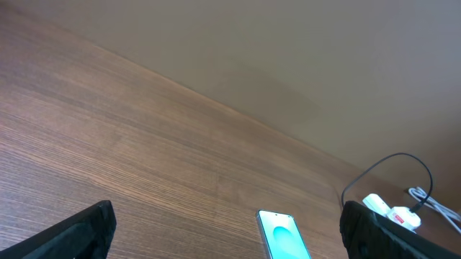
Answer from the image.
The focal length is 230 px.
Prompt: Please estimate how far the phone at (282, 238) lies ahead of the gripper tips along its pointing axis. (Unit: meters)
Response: about 0.160 m

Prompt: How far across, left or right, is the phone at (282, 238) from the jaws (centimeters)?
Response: right by 7.4 cm

